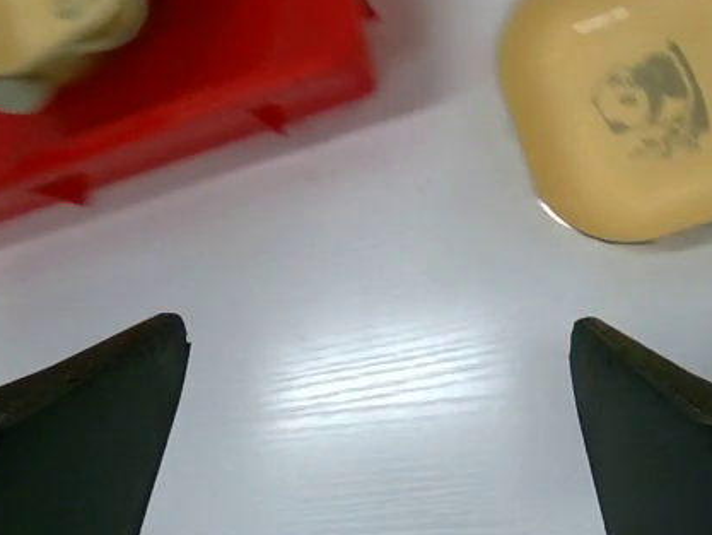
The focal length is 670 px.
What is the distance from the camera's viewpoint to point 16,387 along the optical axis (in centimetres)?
10.4

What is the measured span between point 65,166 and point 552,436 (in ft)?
0.95

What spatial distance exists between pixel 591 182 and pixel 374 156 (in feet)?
0.39

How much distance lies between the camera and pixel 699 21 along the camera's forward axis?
32.0 centimetres

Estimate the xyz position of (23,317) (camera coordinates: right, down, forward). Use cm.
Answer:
(-21.9, 3.2, 45.6)

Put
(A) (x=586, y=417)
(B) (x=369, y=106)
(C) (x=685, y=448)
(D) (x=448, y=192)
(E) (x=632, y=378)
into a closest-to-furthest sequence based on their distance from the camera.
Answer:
1. (C) (x=685, y=448)
2. (E) (x=632, y=378)
3. (A) (x=586, y=417)
4. (D) (x=448, y=192)
5. (B) (x=369, y=106)

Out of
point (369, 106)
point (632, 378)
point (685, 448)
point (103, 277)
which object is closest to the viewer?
point (685, 448)

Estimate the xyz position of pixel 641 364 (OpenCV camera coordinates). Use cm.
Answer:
(4.7, 1.6, 10.8)

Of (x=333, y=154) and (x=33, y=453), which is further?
(x=333, y=154)

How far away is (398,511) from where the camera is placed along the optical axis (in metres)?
0.34

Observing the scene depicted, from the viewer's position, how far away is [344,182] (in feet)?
1.26

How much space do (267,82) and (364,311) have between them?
0.13 m

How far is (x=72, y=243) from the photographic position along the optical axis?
449 millimetres

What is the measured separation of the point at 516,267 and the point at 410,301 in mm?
59

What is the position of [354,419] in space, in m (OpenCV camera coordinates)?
(-0.001, 0.081, 0.361)

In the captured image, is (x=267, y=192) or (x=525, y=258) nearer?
(x=525, y=258)

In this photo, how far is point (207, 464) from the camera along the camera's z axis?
0.39 m

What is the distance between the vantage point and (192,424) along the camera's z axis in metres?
0.40

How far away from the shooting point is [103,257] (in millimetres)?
439

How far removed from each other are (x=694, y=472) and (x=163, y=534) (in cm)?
36.8

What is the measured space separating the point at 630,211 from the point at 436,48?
0.466 ft

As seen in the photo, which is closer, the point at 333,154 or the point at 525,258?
the point at 525,258

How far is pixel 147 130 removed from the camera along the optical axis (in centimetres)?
34.5
